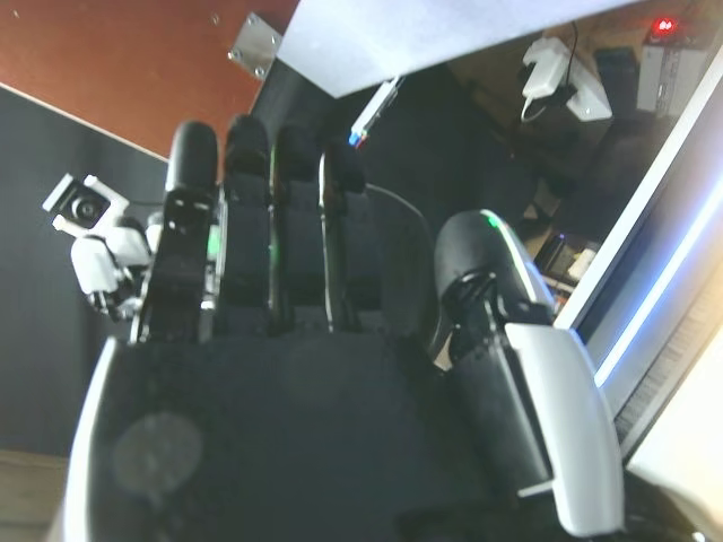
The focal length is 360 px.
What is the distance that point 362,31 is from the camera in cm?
41.9

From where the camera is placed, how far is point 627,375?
0.33 meters

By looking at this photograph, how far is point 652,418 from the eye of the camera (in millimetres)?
304

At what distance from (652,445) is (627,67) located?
1.777 ft

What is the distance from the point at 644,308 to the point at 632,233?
8.2 centimetres

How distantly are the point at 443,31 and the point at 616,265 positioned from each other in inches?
11.69

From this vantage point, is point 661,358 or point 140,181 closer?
point 661,358

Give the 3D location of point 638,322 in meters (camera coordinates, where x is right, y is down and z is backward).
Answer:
(0.266, 0.030, -0.337)

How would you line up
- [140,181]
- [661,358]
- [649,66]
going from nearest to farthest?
[661,358]
[649,66]
[140,181]

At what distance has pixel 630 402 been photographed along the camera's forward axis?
0.32 metres

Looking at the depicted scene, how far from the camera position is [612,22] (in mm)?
509

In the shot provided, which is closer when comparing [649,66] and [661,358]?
[661,358]

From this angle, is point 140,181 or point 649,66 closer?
point 649,66

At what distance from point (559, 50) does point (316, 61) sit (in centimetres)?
42.9

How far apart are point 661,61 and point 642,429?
19.04 inches

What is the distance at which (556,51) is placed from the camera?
61.6 cm

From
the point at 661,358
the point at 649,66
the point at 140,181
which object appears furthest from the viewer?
the point at 140,181

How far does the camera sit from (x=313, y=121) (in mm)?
761

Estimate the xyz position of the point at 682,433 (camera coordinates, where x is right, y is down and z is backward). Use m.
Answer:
(0.264, 0.117, -0.282)

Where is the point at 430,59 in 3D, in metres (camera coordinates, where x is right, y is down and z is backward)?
(0.078, -0.267, -0.405)

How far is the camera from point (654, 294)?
33.1cm

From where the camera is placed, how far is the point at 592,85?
23.55 inches
